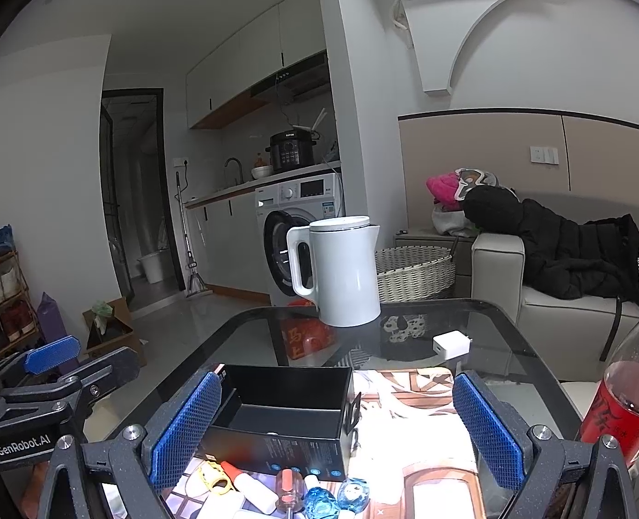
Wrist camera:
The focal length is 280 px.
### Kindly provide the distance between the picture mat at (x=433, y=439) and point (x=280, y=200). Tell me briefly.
They're about 147.1 cm apart.

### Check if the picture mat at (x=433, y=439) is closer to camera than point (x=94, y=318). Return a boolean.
true

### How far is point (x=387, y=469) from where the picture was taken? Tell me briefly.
Maybe 22.8 cm.

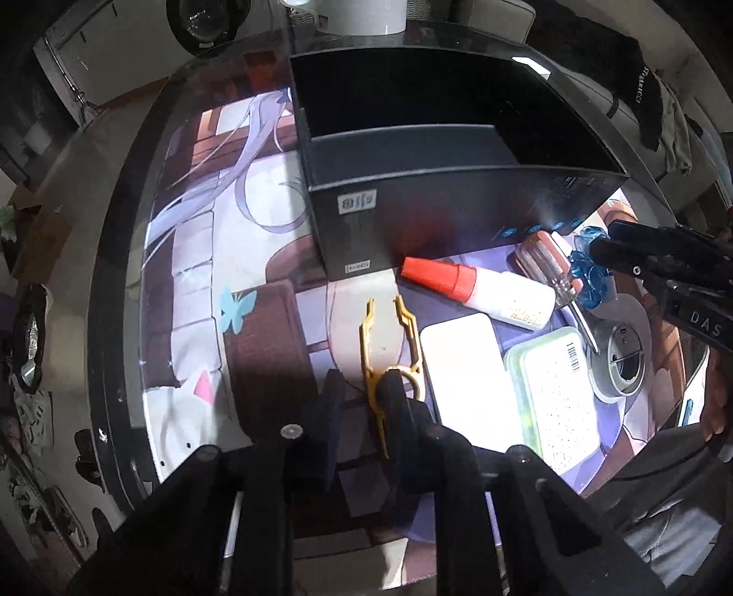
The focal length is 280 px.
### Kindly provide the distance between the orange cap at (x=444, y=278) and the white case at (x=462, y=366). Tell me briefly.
They're about 4.5 cm apart.

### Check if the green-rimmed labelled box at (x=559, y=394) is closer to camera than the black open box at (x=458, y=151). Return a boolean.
true

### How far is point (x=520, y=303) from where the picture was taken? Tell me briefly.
Maybe 12.7 cm.

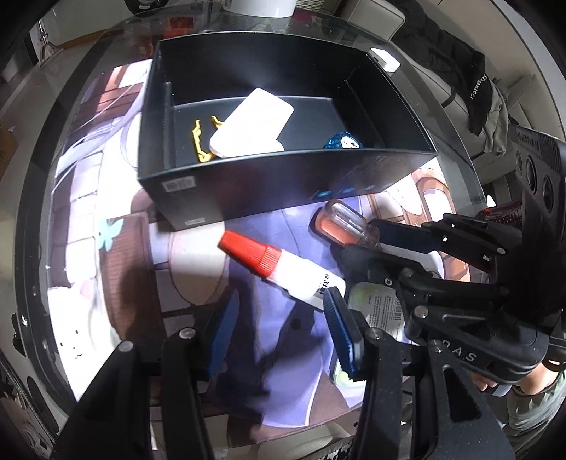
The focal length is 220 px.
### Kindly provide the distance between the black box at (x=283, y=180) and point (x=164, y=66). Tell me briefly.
They're about 12.7 cm apart.

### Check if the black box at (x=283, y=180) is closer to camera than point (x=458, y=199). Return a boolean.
true

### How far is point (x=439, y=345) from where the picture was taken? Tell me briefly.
Maybe 6.1 cm.

